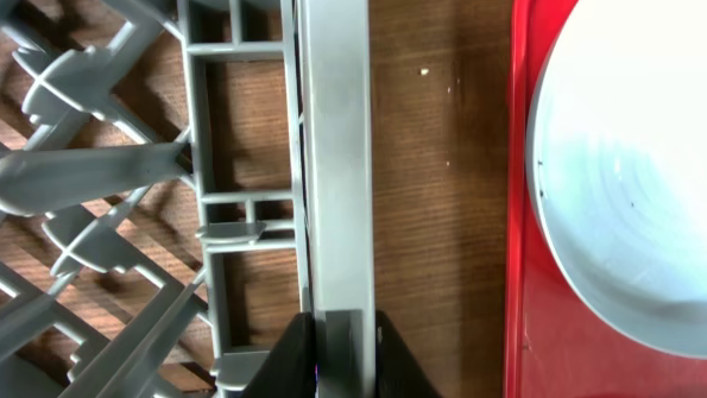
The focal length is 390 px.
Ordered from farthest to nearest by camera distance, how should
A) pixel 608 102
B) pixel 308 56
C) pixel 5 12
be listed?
pixel 608 102 → pixel 5 12 → pixel 308 56

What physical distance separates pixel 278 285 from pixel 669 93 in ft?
0.627

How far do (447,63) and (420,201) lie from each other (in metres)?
0.059

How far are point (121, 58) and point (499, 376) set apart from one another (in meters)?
0.207

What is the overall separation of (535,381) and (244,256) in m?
0.151

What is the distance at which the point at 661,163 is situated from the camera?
0.176m

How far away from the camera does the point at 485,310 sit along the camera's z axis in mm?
178

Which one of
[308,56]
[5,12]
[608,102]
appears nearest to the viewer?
[308,56]

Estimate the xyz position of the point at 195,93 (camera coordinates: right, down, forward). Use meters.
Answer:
(-0.057, -0.038, 0.138)

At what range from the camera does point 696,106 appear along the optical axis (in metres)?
0.173

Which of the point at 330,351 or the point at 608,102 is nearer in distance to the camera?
the point at 330,351

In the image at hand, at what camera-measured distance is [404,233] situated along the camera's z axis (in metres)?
0.169

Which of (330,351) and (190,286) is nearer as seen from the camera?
(330,351)

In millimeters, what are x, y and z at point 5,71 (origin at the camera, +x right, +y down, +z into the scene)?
(-129, -47, 139)

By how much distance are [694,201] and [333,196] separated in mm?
198

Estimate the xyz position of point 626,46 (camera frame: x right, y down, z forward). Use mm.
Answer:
(117, -65, 165)

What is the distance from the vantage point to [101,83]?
0.131 meters

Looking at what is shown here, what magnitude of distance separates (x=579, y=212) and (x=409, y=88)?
0.314ft

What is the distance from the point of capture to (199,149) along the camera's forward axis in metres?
0.141

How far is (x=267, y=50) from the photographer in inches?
5.43

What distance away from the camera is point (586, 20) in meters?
0.161

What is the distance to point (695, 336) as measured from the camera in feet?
0.566

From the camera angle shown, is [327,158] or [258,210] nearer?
[327,158]
